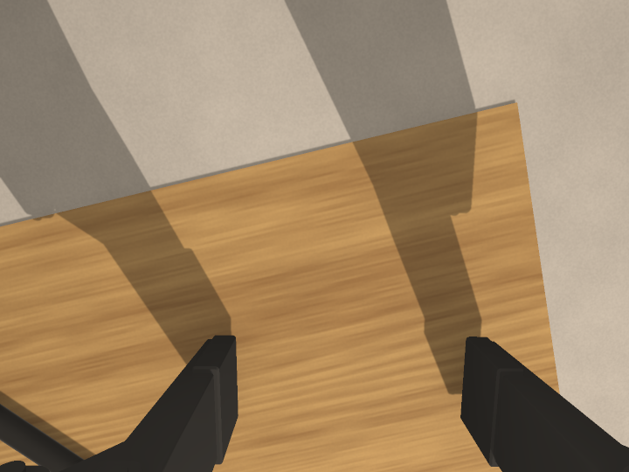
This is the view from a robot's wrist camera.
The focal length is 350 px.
Operator: Can you tell how far pixel (114, 82) is from the camera in millimetres? Roughly is fine.
Robot: 95 mm
Operator: Looking at this photo, what's the depth of pixel (615, 424) in millimetres? Roughly is fine.
Robot: 111 mm
Operator: Distance of pixel (1, 351) from the lens in millimetres? Roughly is fine.
Robot: 105 mm
Operator: Give an estimate of the distance between pixel (594, 201) and pixel (541, 142). [millimetres] Roughly is fine.
Robot: 24 mm
